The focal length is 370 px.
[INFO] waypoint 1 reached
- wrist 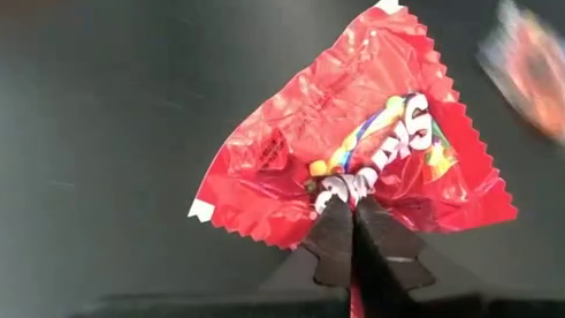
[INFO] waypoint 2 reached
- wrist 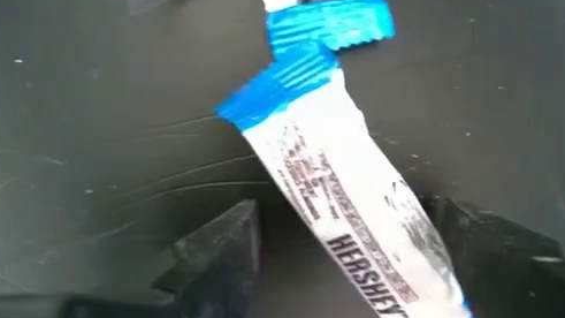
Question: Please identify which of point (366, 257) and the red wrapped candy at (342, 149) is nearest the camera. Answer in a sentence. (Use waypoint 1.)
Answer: Point (366, 257) is in front.

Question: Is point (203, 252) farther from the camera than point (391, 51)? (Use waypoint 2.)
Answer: No

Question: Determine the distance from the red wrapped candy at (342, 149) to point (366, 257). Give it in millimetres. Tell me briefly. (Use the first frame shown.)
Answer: Best guess: 36 mm.

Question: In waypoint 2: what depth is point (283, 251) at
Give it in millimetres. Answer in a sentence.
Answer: It's roughly 110 mm from the lens.

